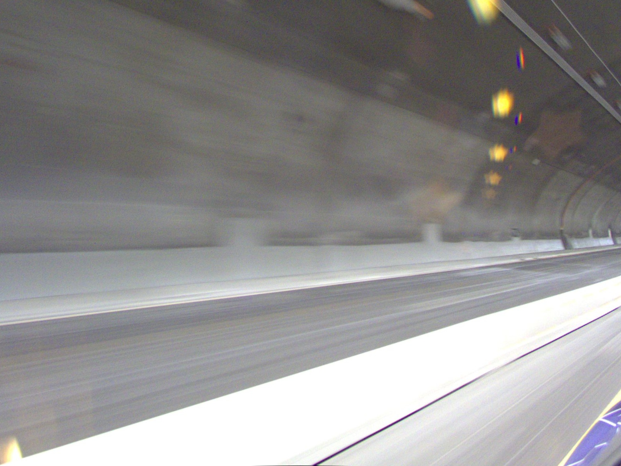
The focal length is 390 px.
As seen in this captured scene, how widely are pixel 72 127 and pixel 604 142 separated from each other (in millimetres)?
28735

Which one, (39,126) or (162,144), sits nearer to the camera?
(39,126)

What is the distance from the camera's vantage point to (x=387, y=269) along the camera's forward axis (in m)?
13.7

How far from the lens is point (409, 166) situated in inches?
604

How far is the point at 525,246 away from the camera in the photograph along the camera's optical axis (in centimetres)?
2445

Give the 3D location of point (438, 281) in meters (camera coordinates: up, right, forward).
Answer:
(-1.37, 3.77, 11.46)

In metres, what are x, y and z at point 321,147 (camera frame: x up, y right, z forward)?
(2.58, 0.36, 12.12)

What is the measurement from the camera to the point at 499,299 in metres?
8.48

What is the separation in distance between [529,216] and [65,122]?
26261 millimetres

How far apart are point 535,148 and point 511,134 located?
3.62 metres

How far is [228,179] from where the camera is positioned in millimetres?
10369

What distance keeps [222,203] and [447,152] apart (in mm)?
10383

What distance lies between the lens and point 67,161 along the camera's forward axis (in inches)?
309

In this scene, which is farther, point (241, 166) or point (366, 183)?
point (366, 183)

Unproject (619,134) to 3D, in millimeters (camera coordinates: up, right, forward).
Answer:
(5828, 18963, 24040)

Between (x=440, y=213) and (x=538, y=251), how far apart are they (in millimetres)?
11907

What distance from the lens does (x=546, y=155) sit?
21.8 meters

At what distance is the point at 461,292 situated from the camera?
9.32 metres

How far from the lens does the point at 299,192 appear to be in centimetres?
1216

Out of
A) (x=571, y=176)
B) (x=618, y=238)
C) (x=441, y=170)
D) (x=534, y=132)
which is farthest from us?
(x=618, y=238)

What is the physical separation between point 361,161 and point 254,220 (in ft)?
15.3

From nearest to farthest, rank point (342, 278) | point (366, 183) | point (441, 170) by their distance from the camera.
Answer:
1. point (342, 278)
2. point (366, 183)
3. point (441, 170)

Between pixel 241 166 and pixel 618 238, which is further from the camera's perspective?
pixel 618 238
